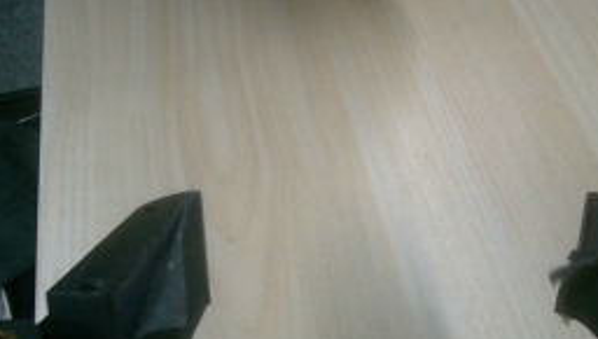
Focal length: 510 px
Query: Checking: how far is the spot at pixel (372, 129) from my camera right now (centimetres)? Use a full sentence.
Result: The spot at pixel (372, 129) sits 18.1 cm from the camera.
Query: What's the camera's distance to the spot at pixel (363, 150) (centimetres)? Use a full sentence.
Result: The spot at pixel (363, 150) sits 17.7 cm from the camera.
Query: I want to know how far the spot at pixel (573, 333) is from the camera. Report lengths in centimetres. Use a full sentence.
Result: Relative to the camera, the spot at pixel (573, 333) sits at a depth of 14.2 cm.
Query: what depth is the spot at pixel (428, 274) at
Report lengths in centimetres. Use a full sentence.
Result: The image puts the spot at pixel (428, 274) at a depth of 15.4 cm.
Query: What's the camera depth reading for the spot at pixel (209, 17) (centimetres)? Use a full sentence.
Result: Looking through the camera, the spot at pixel (209, 17) is about 21.1 cm away.
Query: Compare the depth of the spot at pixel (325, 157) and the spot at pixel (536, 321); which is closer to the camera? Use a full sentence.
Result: Comparing the spot at pixel (325, 157) with the spot at pixel (536, 321), the nearer to the camera is the spot at pixel (536, 321).
